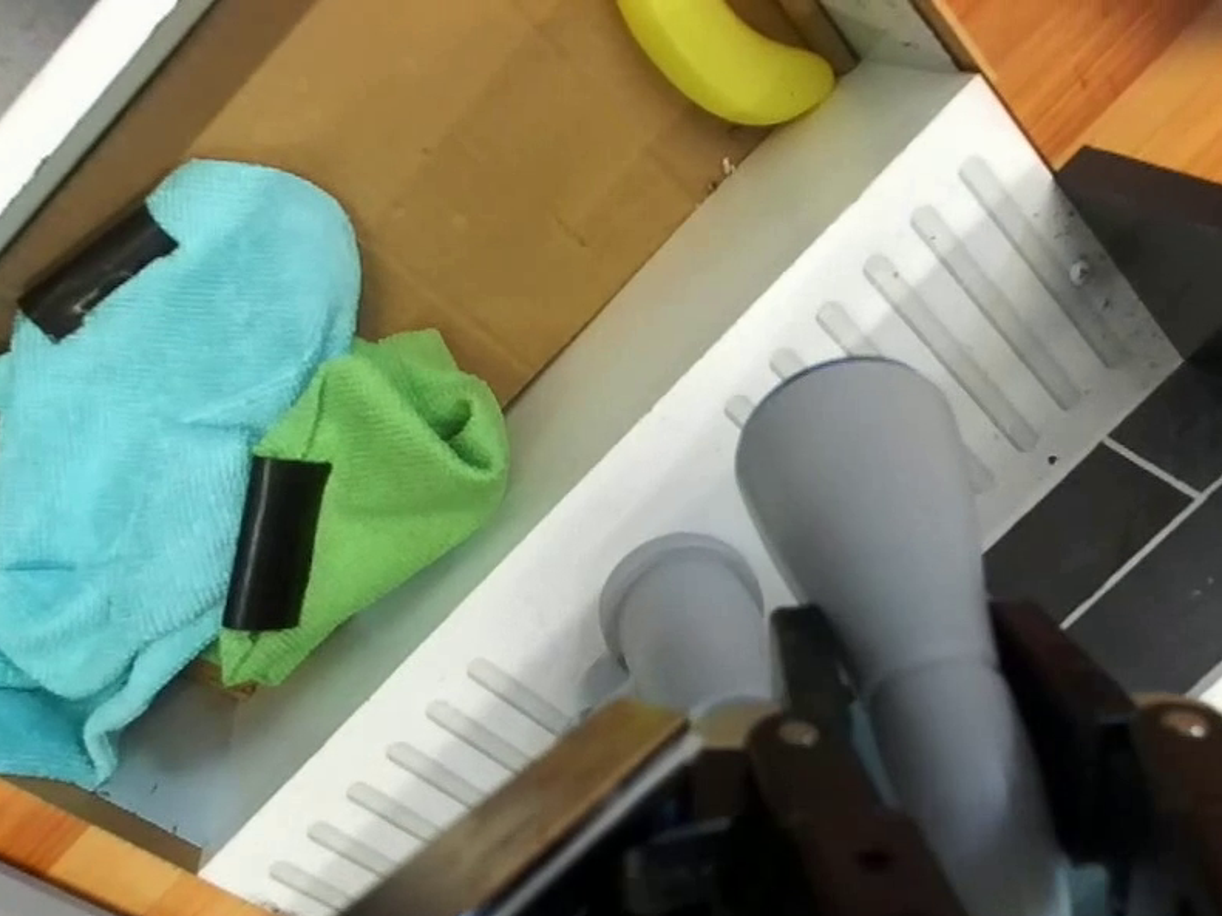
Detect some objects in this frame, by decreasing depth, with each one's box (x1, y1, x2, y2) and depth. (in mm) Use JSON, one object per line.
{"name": "yellow banana", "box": [619, 0, 836, 125], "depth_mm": 357}
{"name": "green cloth", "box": [216, 331, 510, 687], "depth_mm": 305}

